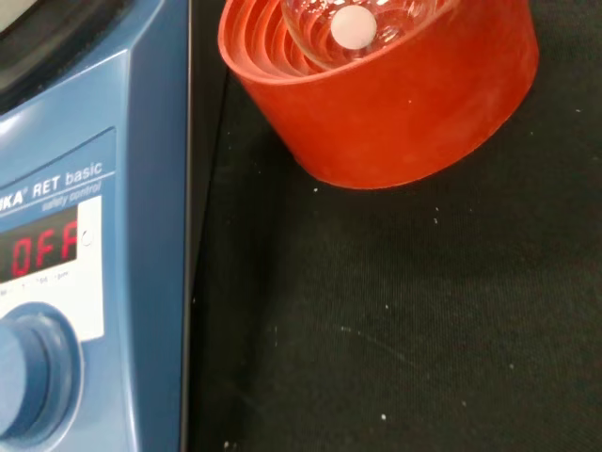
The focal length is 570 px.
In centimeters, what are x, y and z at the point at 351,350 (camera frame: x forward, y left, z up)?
(15.8, -1.3, -3.4)

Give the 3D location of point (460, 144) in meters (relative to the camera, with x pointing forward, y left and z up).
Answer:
(0.174, -0.047, 0.025)

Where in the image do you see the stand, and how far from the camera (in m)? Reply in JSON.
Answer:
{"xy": [395, 104], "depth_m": 0.158}

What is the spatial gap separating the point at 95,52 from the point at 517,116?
14.2 cm

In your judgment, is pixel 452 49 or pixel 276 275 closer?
pixel 452 49

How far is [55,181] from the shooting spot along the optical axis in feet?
0.567

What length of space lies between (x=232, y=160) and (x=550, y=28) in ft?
0.400

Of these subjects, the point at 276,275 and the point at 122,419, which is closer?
the point at 122,419

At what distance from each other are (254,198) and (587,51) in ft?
0.388

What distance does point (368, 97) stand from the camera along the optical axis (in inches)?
6.14

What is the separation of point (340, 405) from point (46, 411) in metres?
0.074

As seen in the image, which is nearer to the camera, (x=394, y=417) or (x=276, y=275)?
(x=394, y=417)

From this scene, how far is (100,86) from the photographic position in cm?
17.6

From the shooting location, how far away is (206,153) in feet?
0.713

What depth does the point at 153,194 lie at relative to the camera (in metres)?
0.169

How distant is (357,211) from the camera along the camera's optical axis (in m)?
0.184

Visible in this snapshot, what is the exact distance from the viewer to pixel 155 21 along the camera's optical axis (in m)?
0.195

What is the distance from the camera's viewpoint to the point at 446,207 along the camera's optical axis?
170 millimetres
